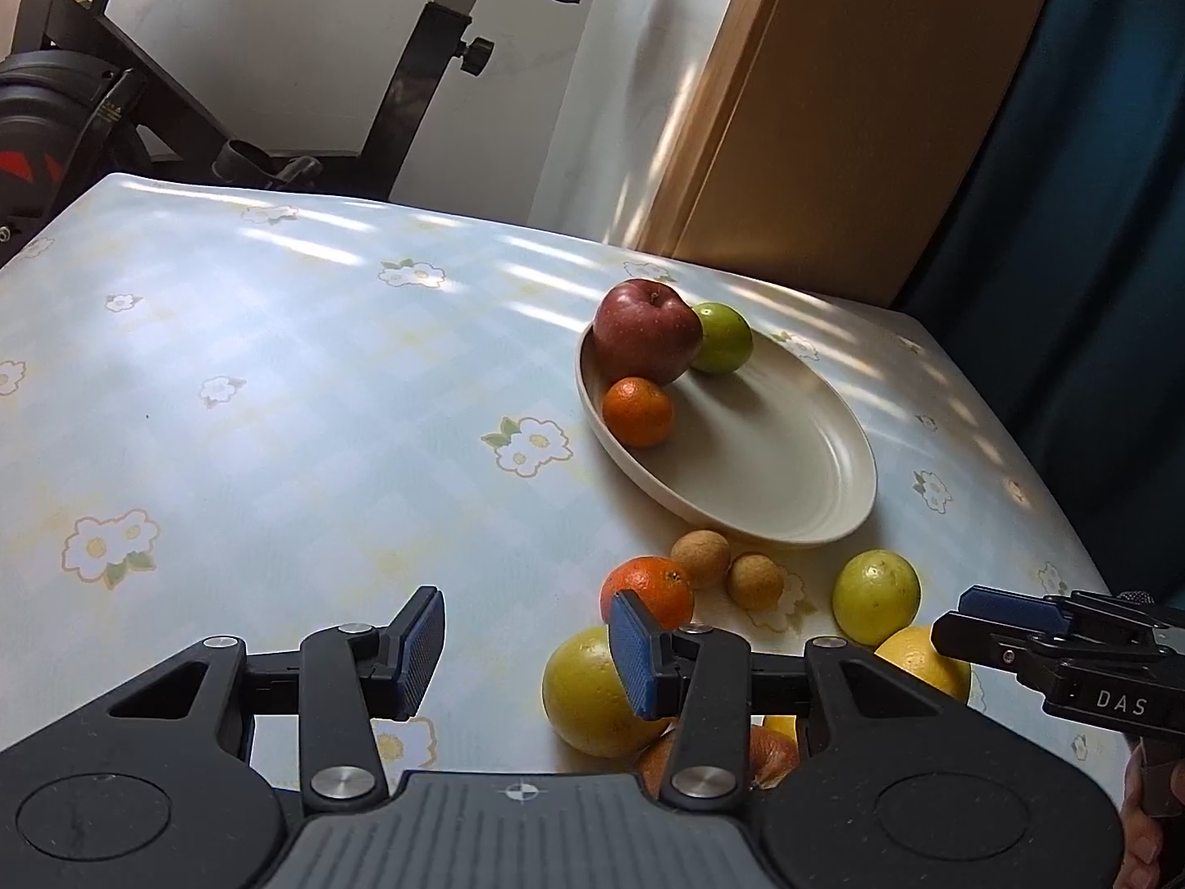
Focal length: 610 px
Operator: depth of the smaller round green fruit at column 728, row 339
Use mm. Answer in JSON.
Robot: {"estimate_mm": 366}
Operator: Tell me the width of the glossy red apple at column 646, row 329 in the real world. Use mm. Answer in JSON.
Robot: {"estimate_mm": 61}
